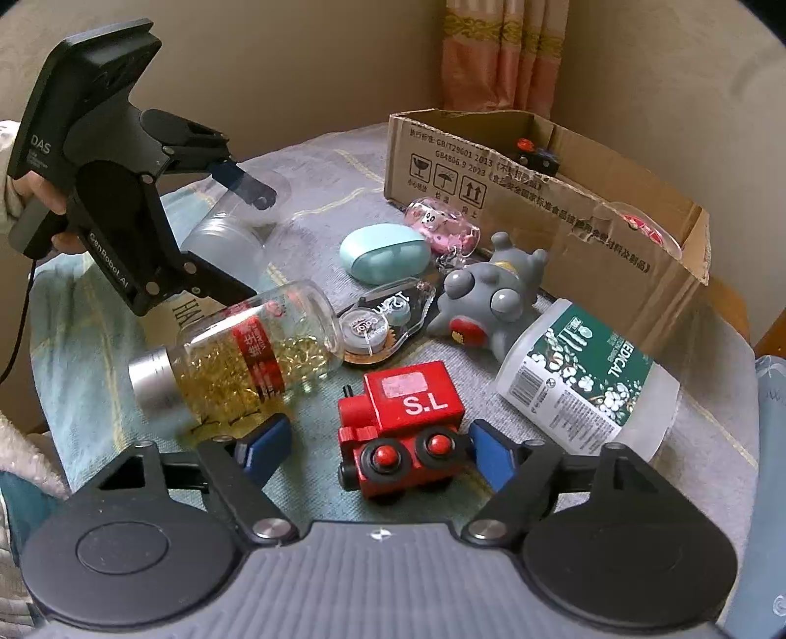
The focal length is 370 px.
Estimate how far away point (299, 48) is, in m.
0.475
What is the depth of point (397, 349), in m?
0.191
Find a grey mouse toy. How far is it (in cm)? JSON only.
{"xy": [487, 300], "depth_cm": 17.9}
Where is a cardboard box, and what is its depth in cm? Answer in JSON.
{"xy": [607, 267], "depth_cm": 18.7}
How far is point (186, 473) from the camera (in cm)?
7.8
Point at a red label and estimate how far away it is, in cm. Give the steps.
Position in the image: (252, 340)
Endpoints: (245, 364), (273, 352)
Size in pixels = √((273 − 245)² + (364 − 352)²) = 30 px
True size ≈ 1.2 cm
Distance = focal length × true size ÷ size in pixels = 370 × 1.2 ÷ 30 = 14.8 cm
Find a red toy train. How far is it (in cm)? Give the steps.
Position in the image: (399, 438)
Endpoints: (338, 440), (461, 419)
Size in pixels = √((461 − 338)² + (440 − 419)²) = 125 px
True size ≈ 4.6 cm
Distance = focal length × true size ÷ size in pixels = 370 × 4.6 ÷ 125 = 13.6 cm
